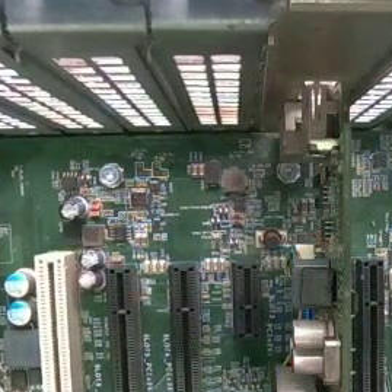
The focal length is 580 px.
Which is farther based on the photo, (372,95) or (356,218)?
(356,218)

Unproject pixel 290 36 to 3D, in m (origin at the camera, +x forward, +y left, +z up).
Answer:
(0.091, -0.015, 0.025)

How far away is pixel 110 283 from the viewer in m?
0.188

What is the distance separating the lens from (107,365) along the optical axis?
0.193m

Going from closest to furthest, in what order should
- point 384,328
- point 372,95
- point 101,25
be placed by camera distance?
point 101,25, point 372,95, point 384,328

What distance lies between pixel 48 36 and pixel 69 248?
0.114 m

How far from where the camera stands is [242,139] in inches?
7.60

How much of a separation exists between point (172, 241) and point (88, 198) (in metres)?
0.031

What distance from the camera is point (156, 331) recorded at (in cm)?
19.3

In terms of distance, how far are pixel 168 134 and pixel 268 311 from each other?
6.8 cm

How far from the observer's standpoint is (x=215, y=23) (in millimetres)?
86

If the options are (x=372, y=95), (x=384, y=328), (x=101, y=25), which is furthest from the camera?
(x=384, y=328)

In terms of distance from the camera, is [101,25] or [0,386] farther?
[0,386]

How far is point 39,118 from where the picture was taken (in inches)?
6.43

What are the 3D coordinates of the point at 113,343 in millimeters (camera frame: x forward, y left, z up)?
(192, 28, -49)

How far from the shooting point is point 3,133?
0.192 metres

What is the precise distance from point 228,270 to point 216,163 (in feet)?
0.117

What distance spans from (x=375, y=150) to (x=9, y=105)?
4.46 inches

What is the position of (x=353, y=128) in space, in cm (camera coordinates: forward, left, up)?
(19.1, -5.3, 2.2)

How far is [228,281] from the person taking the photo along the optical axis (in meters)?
0.192

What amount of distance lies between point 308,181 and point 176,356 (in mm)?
73

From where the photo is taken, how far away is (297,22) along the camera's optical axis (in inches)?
3.35

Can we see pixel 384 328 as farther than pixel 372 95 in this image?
Yes
